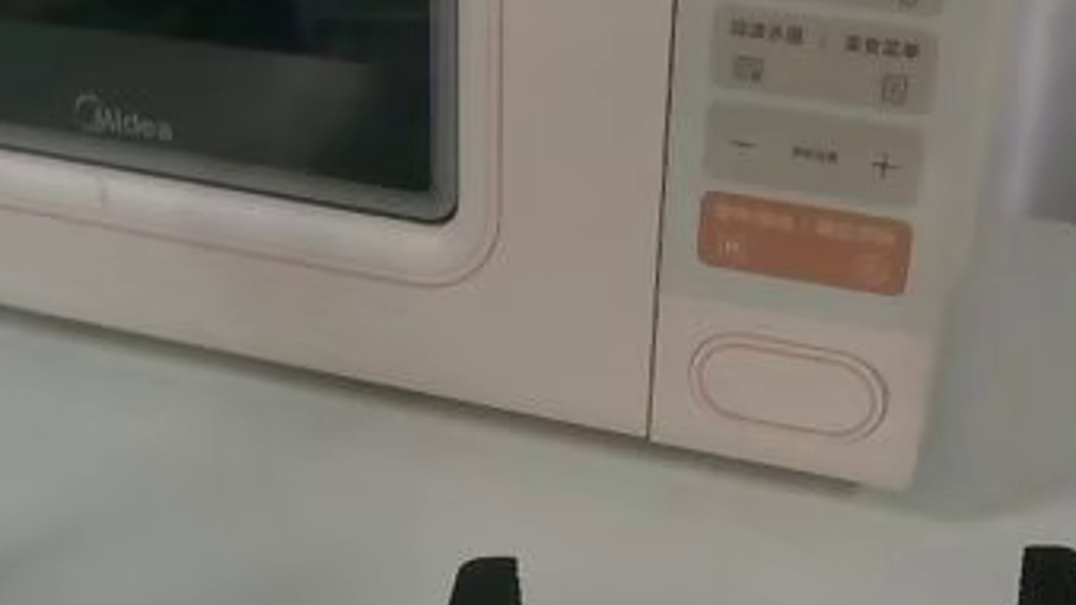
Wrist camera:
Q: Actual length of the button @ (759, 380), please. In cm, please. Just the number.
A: 5.7
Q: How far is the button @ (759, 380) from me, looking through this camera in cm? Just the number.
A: 36.8
